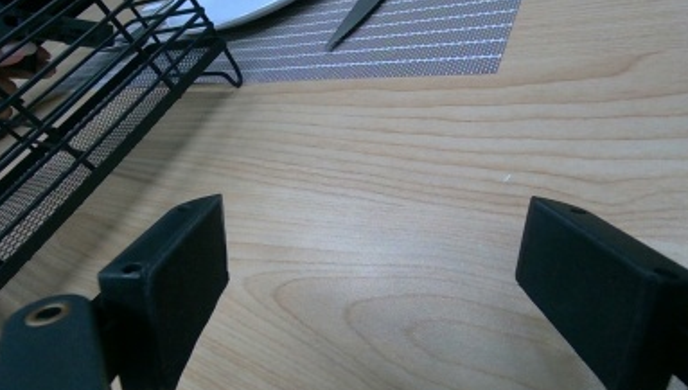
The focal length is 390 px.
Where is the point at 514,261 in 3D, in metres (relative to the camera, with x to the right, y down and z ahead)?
(0.052, 0.020, 0.121)

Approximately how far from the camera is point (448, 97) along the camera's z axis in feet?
0.582

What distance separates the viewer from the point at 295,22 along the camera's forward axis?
11.19 inches

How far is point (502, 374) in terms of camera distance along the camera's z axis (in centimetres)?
10.3

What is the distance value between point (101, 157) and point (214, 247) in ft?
0.464

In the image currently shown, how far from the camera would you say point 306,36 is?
10.42 inches

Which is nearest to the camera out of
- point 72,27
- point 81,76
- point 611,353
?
point 611,353

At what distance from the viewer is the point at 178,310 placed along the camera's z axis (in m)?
0.072

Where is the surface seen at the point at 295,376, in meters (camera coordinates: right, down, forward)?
(-0.015, 0.057, 0.122)

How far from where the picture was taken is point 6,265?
161 mm

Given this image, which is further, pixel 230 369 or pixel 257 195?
pixel 257 195

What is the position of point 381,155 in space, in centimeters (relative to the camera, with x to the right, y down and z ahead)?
(1.6, -1.7, 16.9)

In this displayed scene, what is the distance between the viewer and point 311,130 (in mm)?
198

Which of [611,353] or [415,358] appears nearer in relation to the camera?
[611,353]

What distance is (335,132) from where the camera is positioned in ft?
0.625

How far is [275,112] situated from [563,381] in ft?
0.591

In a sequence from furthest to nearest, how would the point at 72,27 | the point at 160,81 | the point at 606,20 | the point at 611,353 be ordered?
1. the point at 72,27
2. the point at 160,81
3. the point at 606,20
4. the point at 611,353

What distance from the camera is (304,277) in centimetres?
14.4

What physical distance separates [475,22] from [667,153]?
0.384ft

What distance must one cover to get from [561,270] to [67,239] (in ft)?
0.797

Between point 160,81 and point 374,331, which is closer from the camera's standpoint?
point 374,331

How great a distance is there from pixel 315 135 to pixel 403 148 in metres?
0.049

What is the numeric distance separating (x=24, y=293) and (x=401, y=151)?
207 millimetres
